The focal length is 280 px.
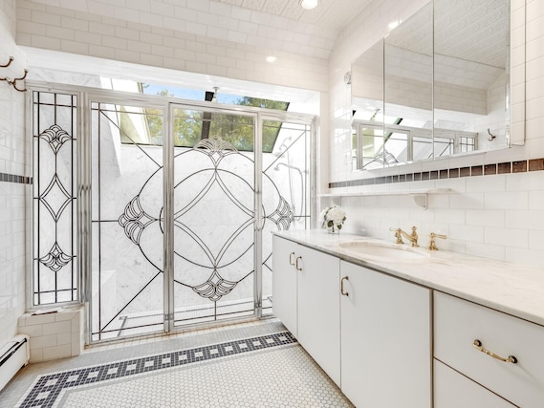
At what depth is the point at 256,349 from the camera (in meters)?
2.10

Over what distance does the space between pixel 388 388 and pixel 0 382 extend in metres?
2.12

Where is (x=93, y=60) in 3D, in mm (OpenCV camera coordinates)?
(-1369, -1095, 2049)

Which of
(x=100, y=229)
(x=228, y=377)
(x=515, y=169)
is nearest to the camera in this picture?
(x=515, y=169)

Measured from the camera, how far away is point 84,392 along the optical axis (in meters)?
1.60

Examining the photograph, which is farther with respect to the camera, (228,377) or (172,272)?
(172,272)

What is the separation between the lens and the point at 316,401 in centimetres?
157

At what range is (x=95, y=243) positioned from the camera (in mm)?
2117

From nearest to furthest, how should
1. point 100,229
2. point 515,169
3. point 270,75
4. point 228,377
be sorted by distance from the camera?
point 515,169
point 228,377
point 100,229
point 270,75

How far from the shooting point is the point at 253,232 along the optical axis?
263 centimetres

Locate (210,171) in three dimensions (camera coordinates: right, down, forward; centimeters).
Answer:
(-55, -29, 246)

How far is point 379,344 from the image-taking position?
1.25 metres

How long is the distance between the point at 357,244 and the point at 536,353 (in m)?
1.21

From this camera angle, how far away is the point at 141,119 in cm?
225

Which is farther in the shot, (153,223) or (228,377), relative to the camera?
(153,223)

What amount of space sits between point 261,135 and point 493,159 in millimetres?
1741

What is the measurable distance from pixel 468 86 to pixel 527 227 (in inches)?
30.5

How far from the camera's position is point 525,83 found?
1.32 metres

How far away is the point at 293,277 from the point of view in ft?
6.82

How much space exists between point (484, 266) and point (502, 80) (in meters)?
0.89

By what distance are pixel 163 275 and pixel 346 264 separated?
5.20ft

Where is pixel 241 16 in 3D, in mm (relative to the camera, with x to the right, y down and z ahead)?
(-259, -1553, 2285)

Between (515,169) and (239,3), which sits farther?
(239,3)
